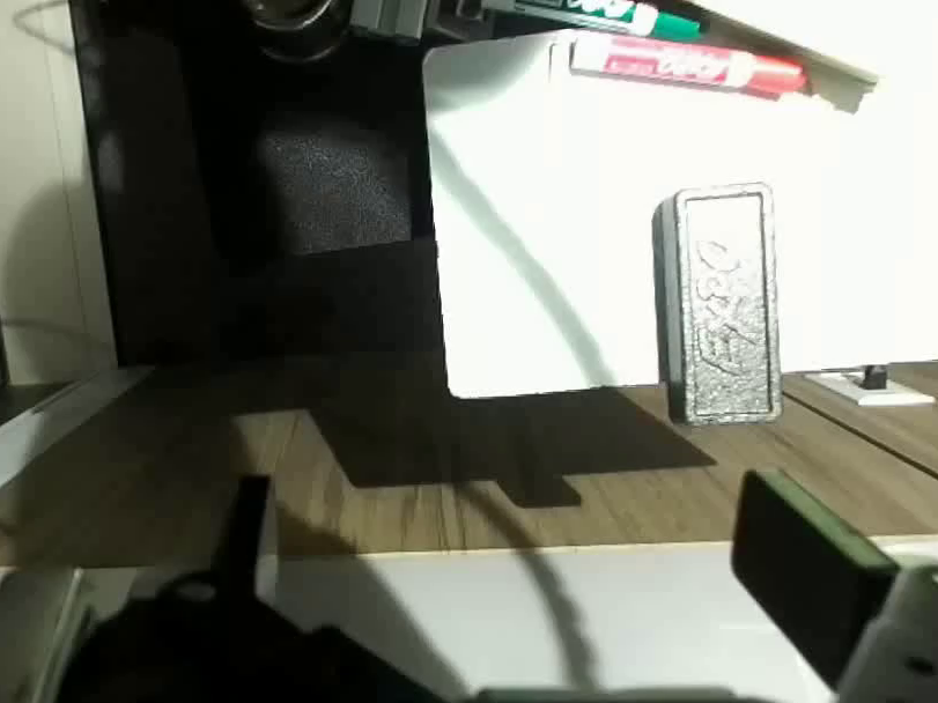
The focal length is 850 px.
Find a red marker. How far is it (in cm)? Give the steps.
Location: (682, 61)
Endpoints: (569, 50), (807, 81)
Apparent span = sqrt((807 - 569)^2 + (81 - 50)^2) = 240 px
Real span: about 12.5 cm
Depth = focal length * real span / apparent span = 850 * 12.5 / 240 = 44.3 cm
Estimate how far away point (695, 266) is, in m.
0.471
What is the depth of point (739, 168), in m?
0.468
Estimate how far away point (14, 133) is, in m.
1.535
